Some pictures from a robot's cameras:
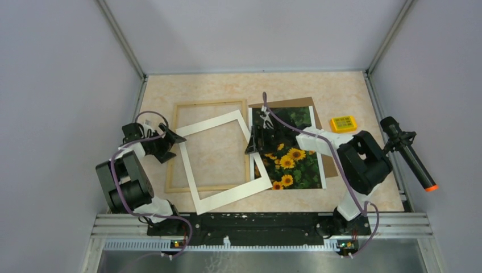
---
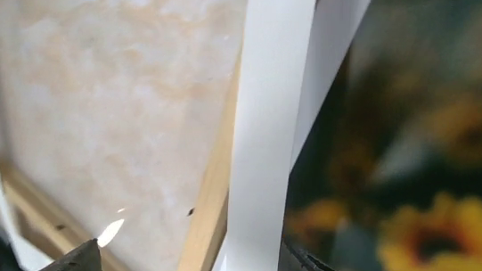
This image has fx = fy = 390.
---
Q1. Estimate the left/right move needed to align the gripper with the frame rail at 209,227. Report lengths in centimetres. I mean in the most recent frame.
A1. Right 0.9 cm.

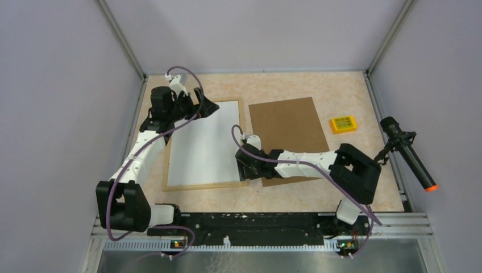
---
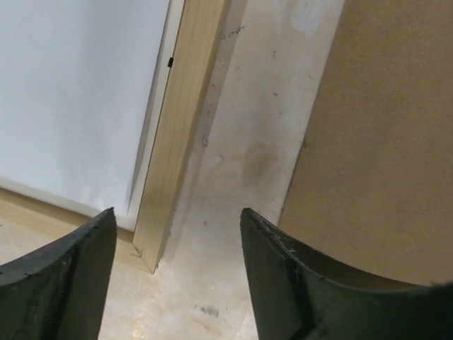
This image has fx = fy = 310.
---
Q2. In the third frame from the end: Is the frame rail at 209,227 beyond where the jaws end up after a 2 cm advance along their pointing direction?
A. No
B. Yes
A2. B

